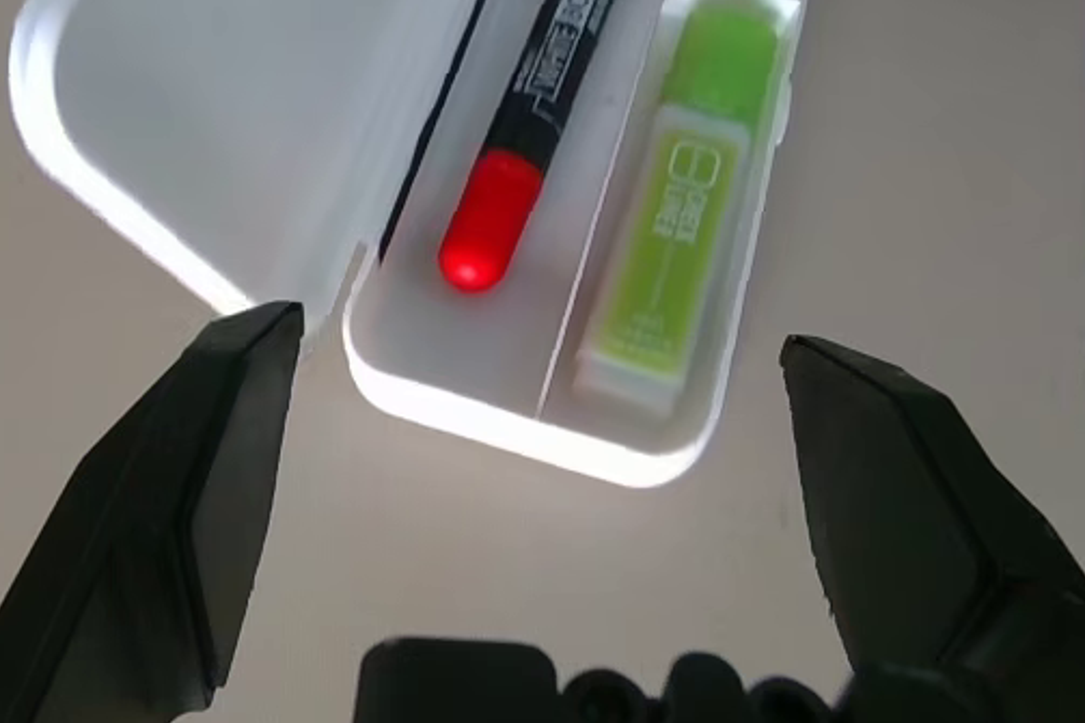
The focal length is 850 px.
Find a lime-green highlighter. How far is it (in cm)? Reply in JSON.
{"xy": [671, 251], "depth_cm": 19.7}
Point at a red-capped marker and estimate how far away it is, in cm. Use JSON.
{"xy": [490, 219], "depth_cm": 19.9}
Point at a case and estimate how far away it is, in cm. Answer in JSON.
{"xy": [268, 35], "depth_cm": 16.7}
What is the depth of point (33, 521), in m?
0.186
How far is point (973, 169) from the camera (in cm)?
21.9
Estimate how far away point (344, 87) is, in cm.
19.1
